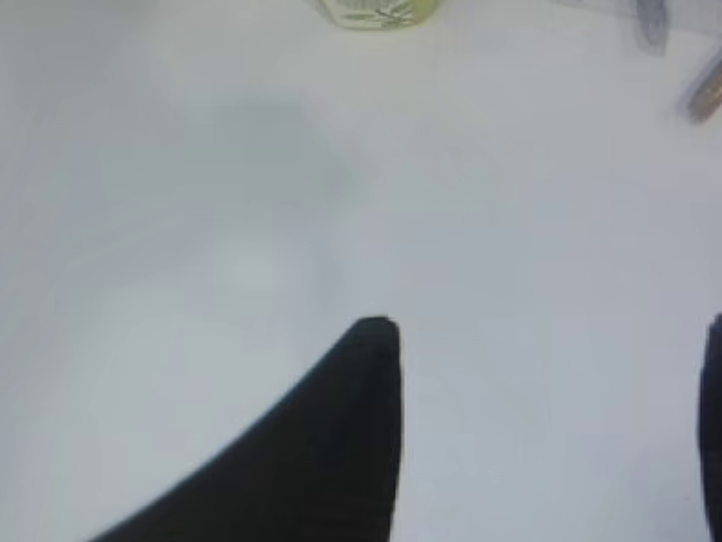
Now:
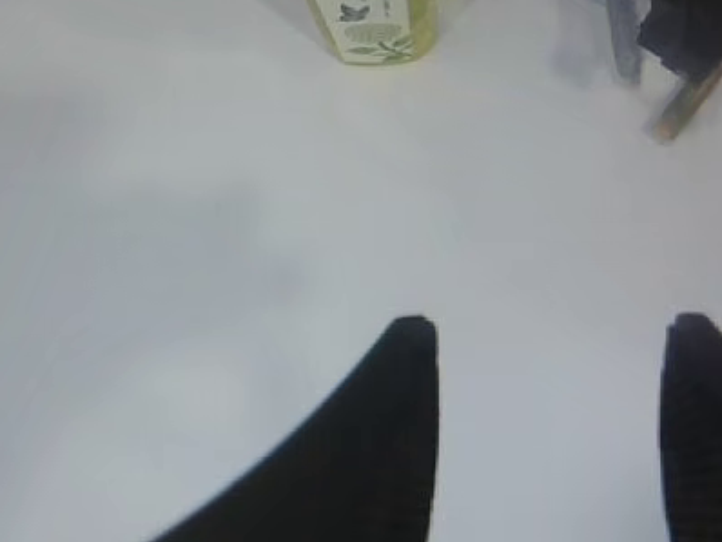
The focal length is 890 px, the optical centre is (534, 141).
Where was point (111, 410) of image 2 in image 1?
[101, 401]
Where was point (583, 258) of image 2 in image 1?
[597, 243]
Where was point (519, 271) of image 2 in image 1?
[529, 256]
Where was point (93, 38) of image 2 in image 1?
[68, 0]
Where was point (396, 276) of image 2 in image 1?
[397, 261]
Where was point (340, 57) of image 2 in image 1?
[334, 21]
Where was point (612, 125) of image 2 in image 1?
[631, 98]
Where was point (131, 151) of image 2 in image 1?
[113, 125]
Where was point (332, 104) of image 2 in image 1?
[327, 73]
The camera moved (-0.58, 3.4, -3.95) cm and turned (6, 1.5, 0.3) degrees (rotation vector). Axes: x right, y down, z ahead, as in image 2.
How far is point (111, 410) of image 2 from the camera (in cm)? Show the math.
In image 1: (101, 401)
Lens distortion: small
Without the rotation = (101, 401) rotated by (-6, -1.5, -0.3) degrees = (56, 513)
Parallax in y = 513 − 410 = 103 px
Pixels from centre = 513 − 141 = 372 px
Depth = (focal length × move down − pixels from centre × move ahead) / parallax = (890 × 3.4 − 372 × (-3.95)) / 103 = (3026 − (-1469.4)) / 103 = 4495.4 / 103 = 43.6 cm
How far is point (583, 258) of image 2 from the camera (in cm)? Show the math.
In image 1: (597, 243)
Lens distortion: small
Without the rotation = (597, 243) rotated by (-6, -1.5, -0.3) degrees = (575, 338)
Parallax in y = 338 − 258 = 80 px
Pixels from centre = 338 − 141 = 197 px
Depth = (focal length × move down − pixels from centre × move ahead) / parallax = (890 × 3.4 − 197 × (-3.95)) / 80 = (3026 − (-778.15)) / 80 = 3804.15 / 80 = 47.6 cm
